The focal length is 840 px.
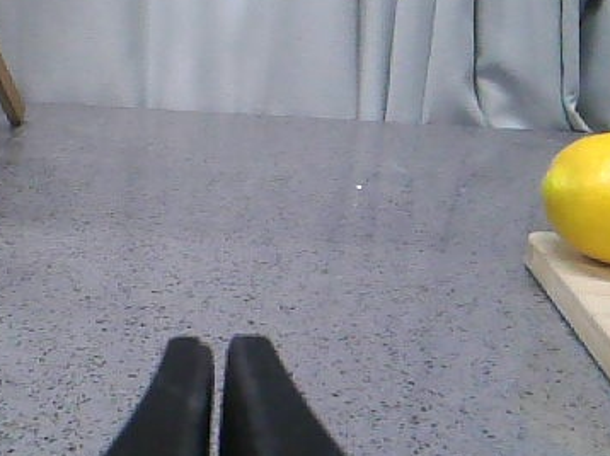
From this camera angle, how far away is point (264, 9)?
73.6 cm

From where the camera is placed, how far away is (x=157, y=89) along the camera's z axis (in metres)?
0.76

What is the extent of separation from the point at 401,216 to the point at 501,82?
0.968 ft

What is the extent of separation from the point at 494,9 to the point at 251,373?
69.7cm

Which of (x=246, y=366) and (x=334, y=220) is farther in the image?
(x=334, y=220)

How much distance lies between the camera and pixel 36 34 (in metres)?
0.73

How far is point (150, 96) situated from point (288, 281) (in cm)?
39.4

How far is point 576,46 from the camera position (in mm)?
739

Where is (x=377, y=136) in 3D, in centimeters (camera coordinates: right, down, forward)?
(6.1, -7.7, 71.2)

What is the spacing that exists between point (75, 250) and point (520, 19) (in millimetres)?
469

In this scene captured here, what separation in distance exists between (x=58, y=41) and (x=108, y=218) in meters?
0.31

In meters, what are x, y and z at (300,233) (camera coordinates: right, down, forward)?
(-0.003, 0.003, 0.488)

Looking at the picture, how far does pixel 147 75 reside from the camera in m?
0.76

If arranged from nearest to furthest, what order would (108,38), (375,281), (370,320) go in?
(370,320), (375,281), (108,38)

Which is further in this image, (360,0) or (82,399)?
(360,0)

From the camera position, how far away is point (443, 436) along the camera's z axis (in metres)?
0.32

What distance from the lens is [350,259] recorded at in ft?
1.51

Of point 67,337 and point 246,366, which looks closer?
point 246,366

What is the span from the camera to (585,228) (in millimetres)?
409

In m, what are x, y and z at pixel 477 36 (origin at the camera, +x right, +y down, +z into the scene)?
(0.153, -0.171, 0.758)

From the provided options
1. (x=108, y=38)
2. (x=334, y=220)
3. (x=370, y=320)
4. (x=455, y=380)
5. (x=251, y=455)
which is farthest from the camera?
(x=108, y=38)

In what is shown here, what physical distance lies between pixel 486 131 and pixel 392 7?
0.14m

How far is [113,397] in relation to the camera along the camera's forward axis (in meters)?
0.32
